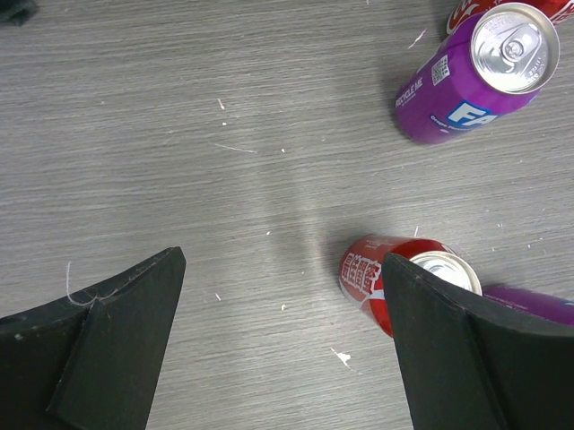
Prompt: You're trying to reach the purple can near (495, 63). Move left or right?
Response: right

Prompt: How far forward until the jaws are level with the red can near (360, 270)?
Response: 4.0 centimeters

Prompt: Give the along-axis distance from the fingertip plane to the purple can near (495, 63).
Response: 11.5 centimeters

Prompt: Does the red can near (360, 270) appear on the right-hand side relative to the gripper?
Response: yes

